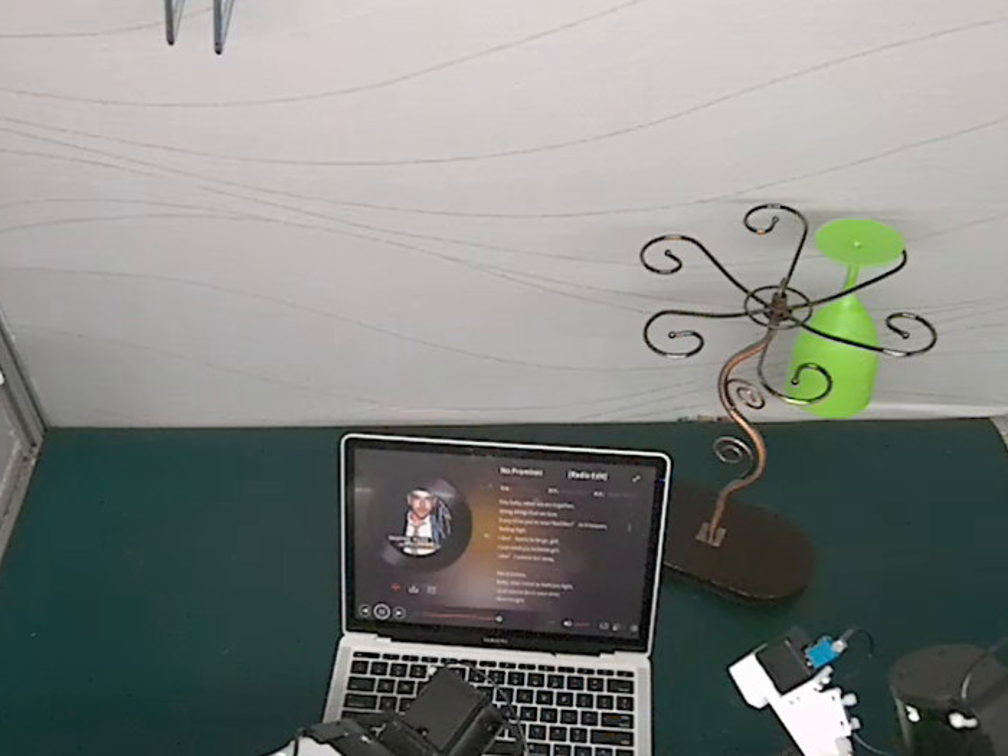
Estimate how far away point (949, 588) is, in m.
1.101
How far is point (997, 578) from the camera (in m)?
1.115
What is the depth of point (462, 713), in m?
0.725
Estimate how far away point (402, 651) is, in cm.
103.2
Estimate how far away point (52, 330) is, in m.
1.160
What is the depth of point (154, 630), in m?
1.059
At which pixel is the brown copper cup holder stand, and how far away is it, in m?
(766, 326), 0.884 m
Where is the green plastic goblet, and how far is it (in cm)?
(840, 343), 85.8 cm
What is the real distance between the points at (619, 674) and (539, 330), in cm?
38.9
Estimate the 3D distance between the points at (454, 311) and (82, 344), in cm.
41.1
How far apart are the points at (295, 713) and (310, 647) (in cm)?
7.2
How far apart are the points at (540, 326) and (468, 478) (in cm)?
25.4
